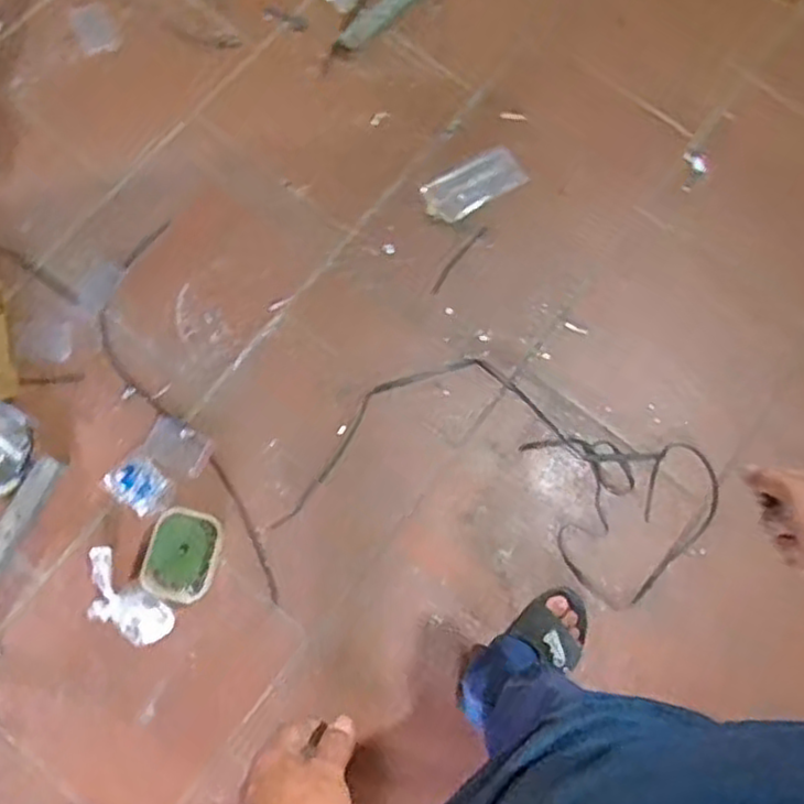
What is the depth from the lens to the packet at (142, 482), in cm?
131.7
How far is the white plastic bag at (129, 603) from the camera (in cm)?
127.0
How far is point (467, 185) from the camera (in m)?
1.470
